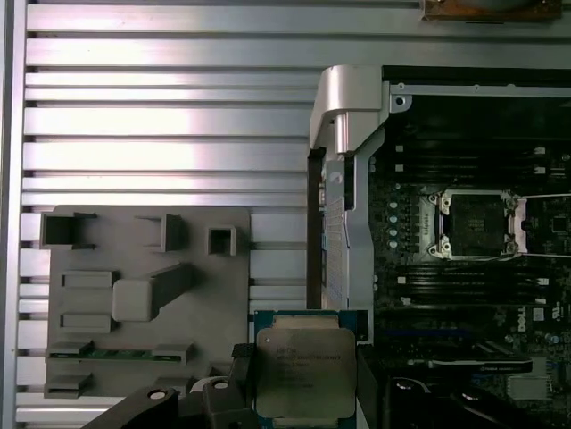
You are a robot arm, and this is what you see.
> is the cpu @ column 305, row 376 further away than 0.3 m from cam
nope
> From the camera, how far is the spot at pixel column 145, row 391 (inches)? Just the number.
4.1
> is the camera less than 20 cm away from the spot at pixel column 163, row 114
nope
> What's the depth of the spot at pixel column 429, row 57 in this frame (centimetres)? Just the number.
40.3
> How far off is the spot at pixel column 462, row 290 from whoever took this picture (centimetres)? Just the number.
37.3
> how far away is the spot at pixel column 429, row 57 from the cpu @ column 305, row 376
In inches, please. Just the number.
15.4
